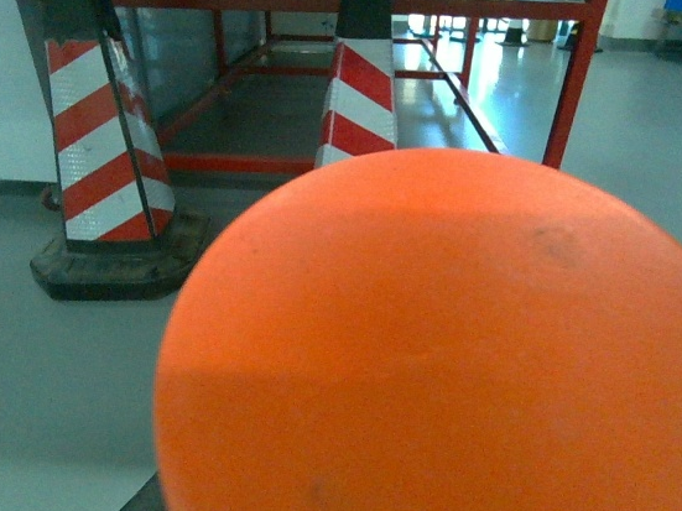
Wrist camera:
[request] depth check: the orange dome at pixel (x=454, y=361) vs the point at (x=339, y=149), which is farther
[reply] The point at (x=339, y=149), by depth.
[request] Which is farther away in this picture, the point at (x=301, y=212) or the point at (x=82, y=170)?
[reply] The point at (x=82, y=170), I'd say.
[request] Need to know how much deeper the point at (x=556, y=14) is than the point at (x=591, y=350). A rough figure will do.
[reply] The point at (x=556, y=14) is farther by 109 cm.
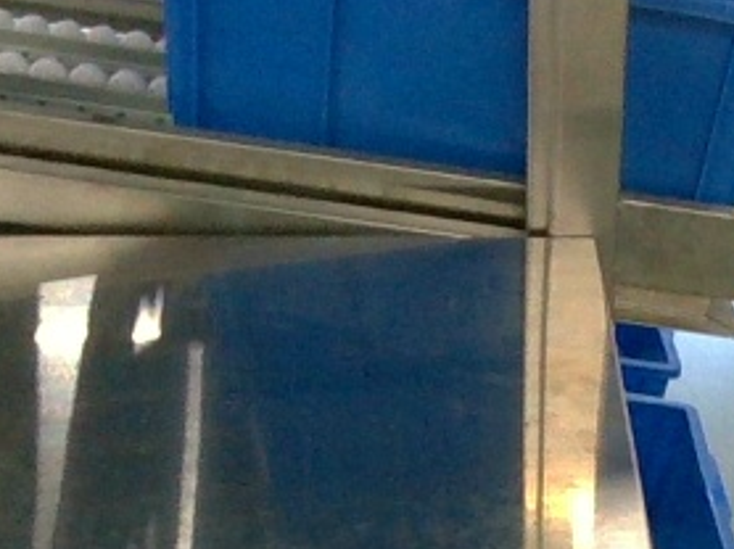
[request] depth check: the point at (x=497, y=88) vs the point at (x=460, y=523), which is farther
[reply] The point at (x=497, y=88), by depth.
[request] Which is farther away in this picture, the point at (x=117, y=109) or the point at (x=360, y=186)?
[reply] The point at (x=117, y=109), I'd say.
